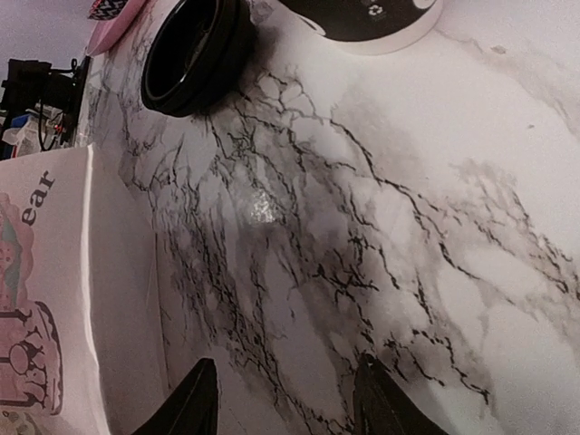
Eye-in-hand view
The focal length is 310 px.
<question>Along the gripper's pointing direction, how far is the fingertip plane from the pink plate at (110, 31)? Tell me briefly.</question>
<answer>13.6 in in the pointing direction.</answer>
<question>Where does the pink plate sit, left or right, with respect to the gripper? Tell me briefly.</question>
<answer>Should be left.</answer>
<question>Is the cup on the left or right of the gripper as seen in the photo? Tell me briefly.</question>
<answer>Right!</answer>
<question>How much up or down, in gripper terms, separates the jaws' aim from the cup? Tell me briefly.</question>
<answer>Just 4.2 in up.</answer>
<question>Looking down the gripper's axis, how far ahead of the tips is the cup? Tell me briefly.</question>
<answer>2.3 in or so.</answer>
